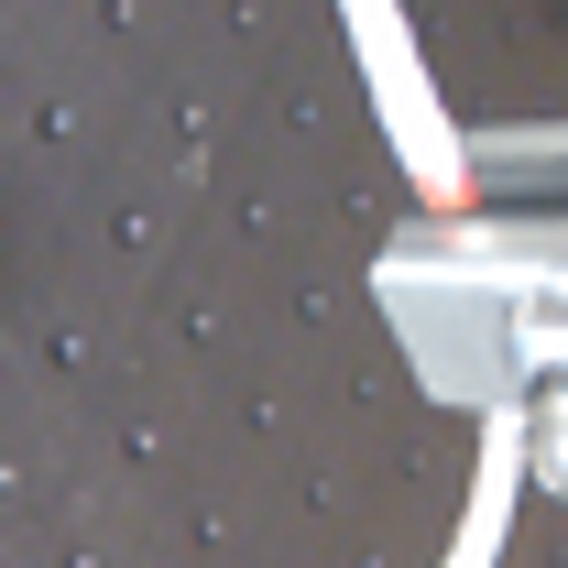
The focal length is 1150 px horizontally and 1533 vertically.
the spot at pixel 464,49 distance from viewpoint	0.32 m
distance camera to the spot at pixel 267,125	0.27 m
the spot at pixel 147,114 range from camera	0.25 m
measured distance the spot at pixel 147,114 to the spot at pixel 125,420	0.05 m
